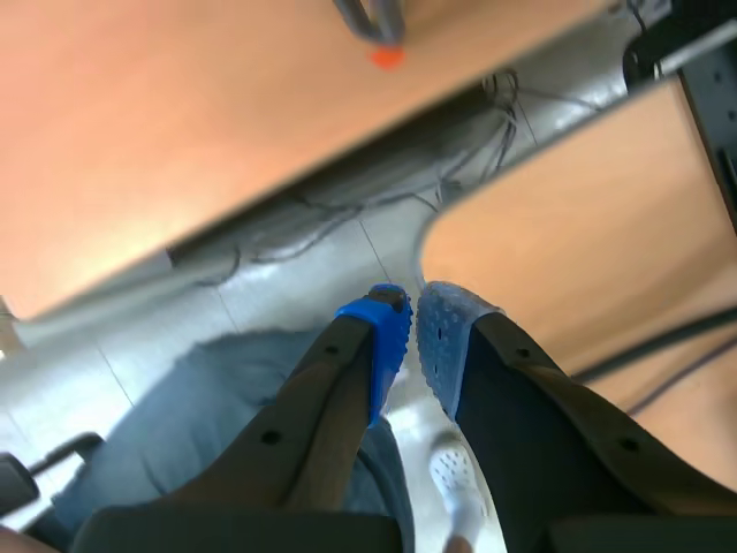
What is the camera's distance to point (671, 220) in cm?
36.1

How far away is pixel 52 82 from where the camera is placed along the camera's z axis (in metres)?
0.43

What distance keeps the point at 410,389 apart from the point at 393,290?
1.17m

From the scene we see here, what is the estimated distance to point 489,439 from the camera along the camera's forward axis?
96mm

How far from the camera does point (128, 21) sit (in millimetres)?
402

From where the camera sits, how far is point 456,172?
112.5 cm

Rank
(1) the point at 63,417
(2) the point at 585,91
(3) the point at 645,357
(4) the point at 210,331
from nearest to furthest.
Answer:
(3) the point at 645,357 → (2) the point at 585,91 → (4) the point at 210,331 → (1) the point at 63,417

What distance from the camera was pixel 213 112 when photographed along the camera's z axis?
40.9 cm

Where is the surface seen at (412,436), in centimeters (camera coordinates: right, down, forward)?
(11.5, 42.5, 127.4)

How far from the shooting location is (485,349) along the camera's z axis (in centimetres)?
9.5

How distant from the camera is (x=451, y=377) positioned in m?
0.11

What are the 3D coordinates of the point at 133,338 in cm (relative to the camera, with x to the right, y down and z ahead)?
(-71.6, 15.9, 134.9)

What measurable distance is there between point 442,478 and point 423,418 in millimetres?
162

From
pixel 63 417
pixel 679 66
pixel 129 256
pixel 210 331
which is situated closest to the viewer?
pixel 679 66

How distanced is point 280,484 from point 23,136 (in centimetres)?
54.4

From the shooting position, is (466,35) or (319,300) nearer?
(466,35)

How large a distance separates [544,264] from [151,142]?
1.236 feet

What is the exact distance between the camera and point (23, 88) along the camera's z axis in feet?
1.43

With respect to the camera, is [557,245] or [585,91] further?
[585,91]

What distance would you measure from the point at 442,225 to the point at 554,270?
0.10 meters

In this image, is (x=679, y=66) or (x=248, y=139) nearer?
(x=679, y=66)

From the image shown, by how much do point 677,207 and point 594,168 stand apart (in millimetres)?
73

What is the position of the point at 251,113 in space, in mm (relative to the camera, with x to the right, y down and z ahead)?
(-107, -154, 403)
